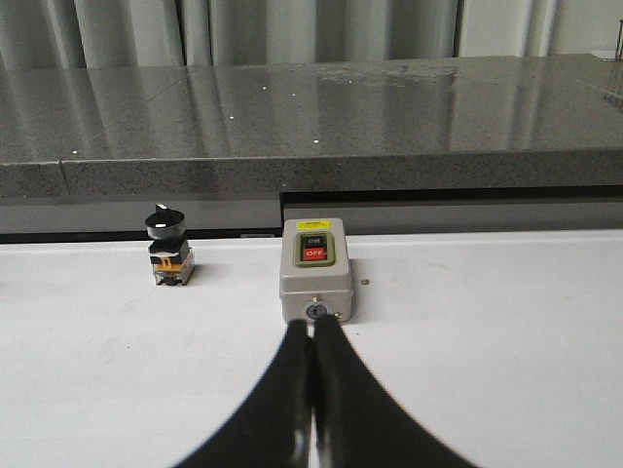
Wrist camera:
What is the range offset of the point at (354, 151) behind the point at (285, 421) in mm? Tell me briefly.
Roughly 434 millimetres.
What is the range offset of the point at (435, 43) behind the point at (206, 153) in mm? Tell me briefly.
Roughly 552 millimetres.
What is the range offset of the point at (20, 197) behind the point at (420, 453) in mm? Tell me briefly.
Roughly 452 millimetres.
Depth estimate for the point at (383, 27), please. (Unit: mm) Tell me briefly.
Roughly 1046 millimetres from the viewpoint.
